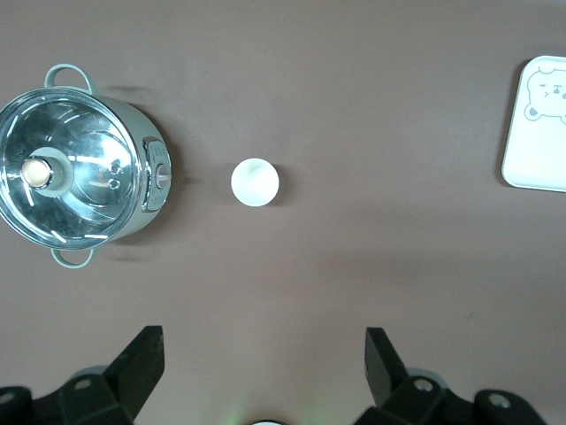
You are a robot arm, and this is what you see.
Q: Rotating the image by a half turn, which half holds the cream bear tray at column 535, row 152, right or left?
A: left
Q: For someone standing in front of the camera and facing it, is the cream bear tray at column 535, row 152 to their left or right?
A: left
